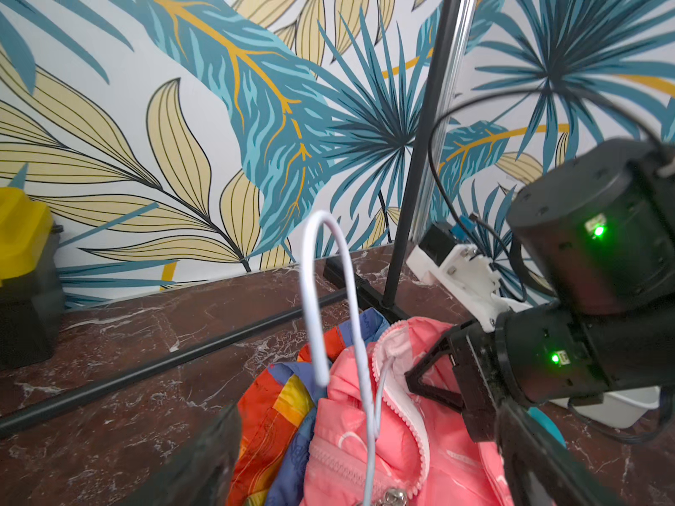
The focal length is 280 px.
Is the pink jacket at (403, 437) on the gripper's line, within 4.2 cm?
Answer: no
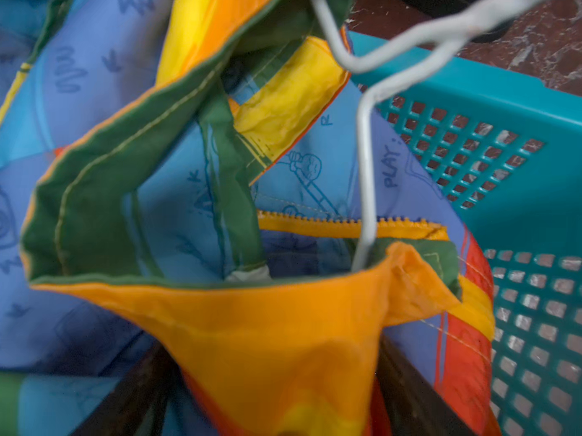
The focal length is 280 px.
Is the rainbow-striped jacket at (77, 107) on the gripper's line, within 3.7 cm?
Answer: no
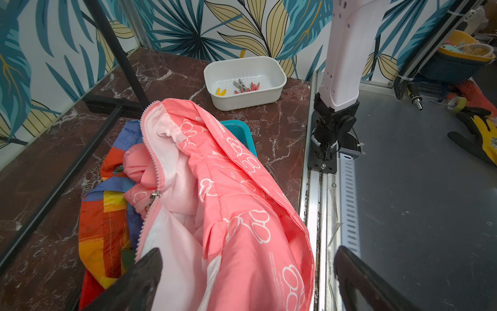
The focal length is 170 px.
Is the teal basket at (237, 126) on the gripper's line, within 3 cm?
Answer: no
